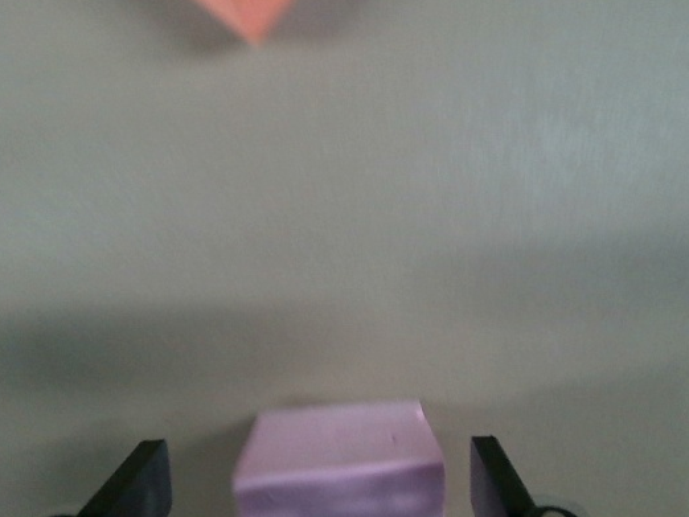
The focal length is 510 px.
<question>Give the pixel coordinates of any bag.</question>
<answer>This photo doesn't show any bag.</answer>
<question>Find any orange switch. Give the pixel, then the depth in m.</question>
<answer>I don't see any orange switch in this image.</answer>
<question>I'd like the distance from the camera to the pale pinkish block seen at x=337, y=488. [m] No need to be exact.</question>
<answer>~0.15 m</answer>
